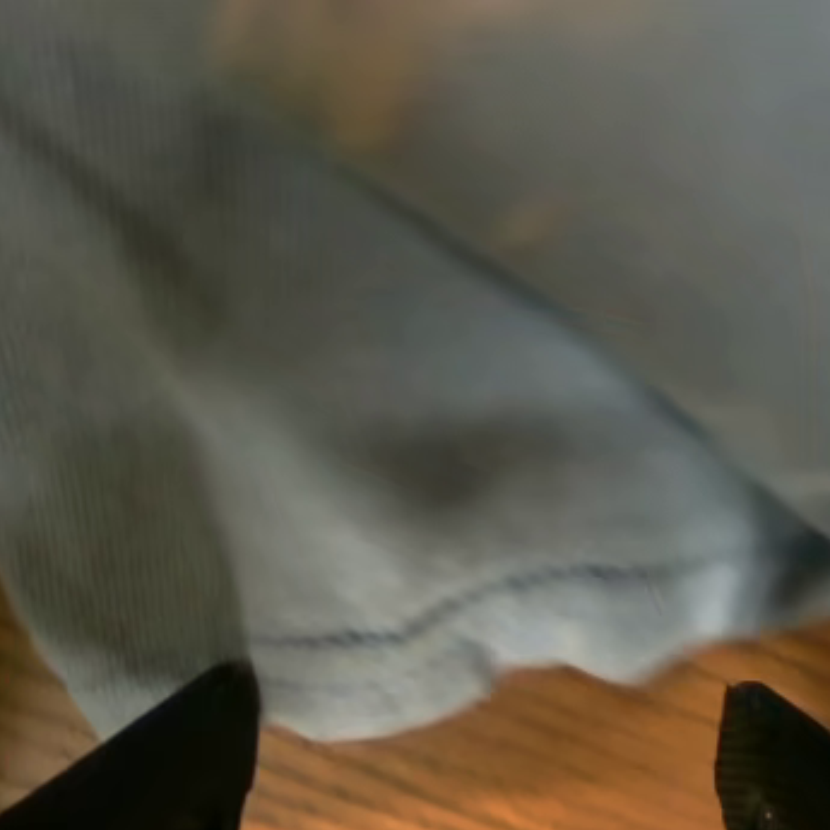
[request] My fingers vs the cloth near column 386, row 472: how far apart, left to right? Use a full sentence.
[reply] Relative to the jaws, the side-to-side position of the cloth near column 386, row 472 is 1 centimeter left.
